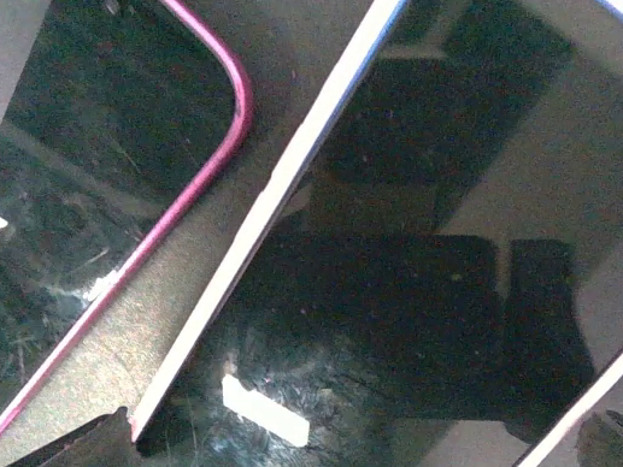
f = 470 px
What lateral offset separates the magenta phone @ (127, 110) from the gripper's fingertips? Answer: left: 41mm
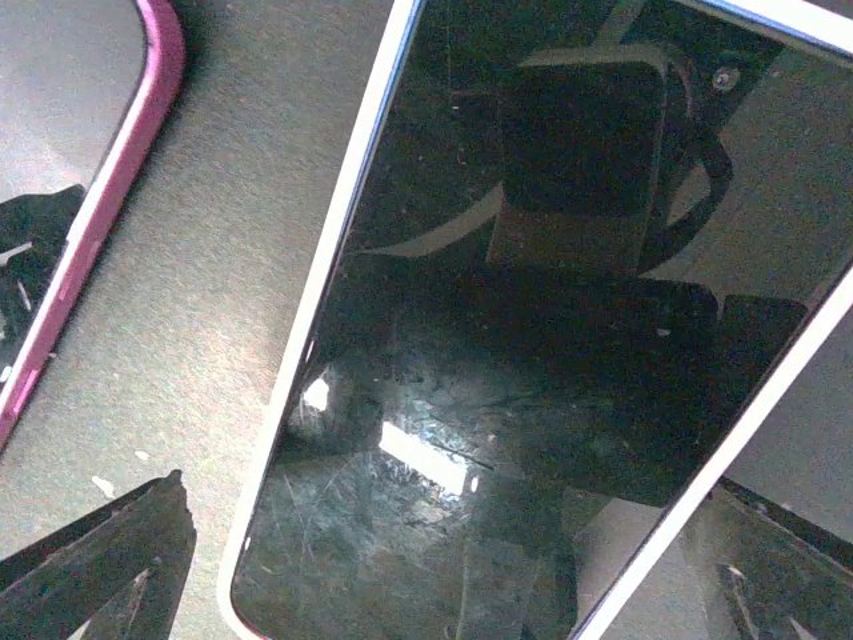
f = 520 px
What lateral offset separates the magenta phone @ (89, 70) from the gripper's fingertips? Answer: left: 59mm
